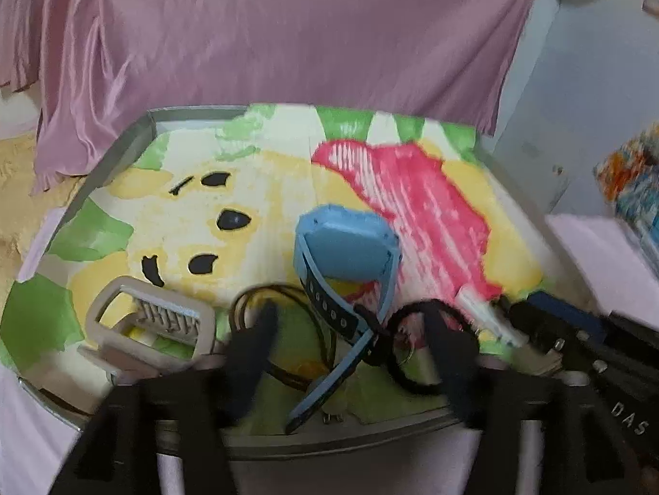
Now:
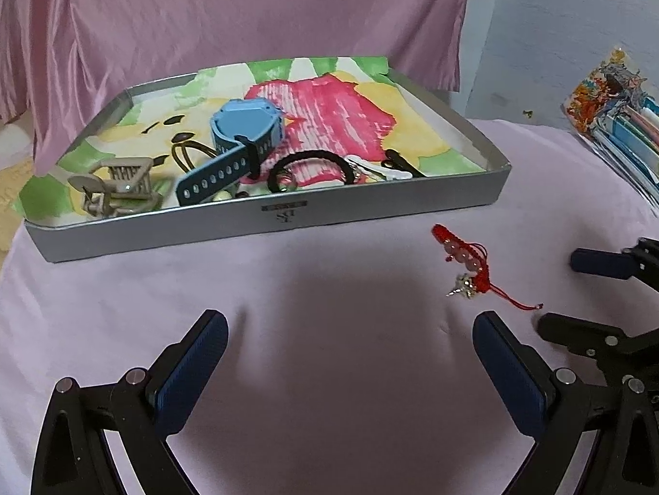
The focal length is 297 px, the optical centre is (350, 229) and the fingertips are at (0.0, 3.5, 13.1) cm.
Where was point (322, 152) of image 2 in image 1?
[441, 302]
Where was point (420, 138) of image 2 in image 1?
[516, 257]
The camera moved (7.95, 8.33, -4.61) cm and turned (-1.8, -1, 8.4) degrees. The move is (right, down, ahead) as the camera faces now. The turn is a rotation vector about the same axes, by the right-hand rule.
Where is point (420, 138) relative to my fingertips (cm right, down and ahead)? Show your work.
Same point in image 1: (516, 257)
Lens distortion: too large to triangulate
Depth by eye ≈ 27.0 cm
Right of the camera ≈ 6.8 cm
Down from the camera ≈ -8.7 cm
From the fingertips = (right, down, depth) - fingertips = (6.8, -8.7, 27.0) - (0.0, 3.5, 13.1) = (6.8, -12.2, 13.9) cm
Would closing now pinch that exact spot? no
